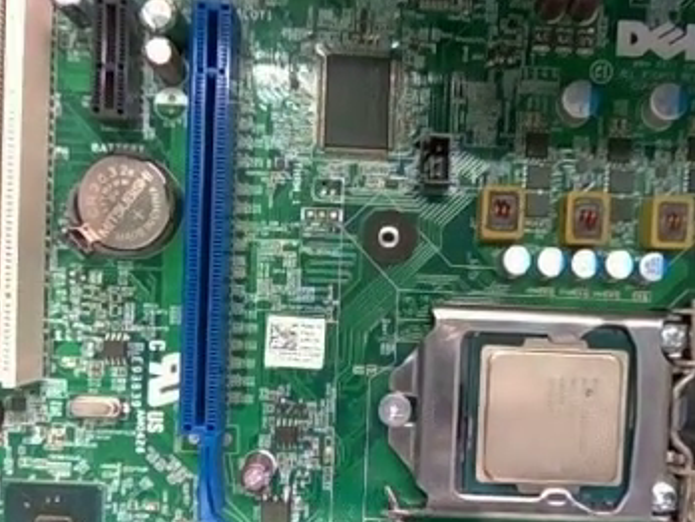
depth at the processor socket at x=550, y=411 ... 6.6 in
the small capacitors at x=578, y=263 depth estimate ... 6.5 in
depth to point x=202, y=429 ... 6.5 in
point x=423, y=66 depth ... 6.9 in
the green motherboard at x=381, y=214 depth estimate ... 6.9 in
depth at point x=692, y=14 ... 6.8 in
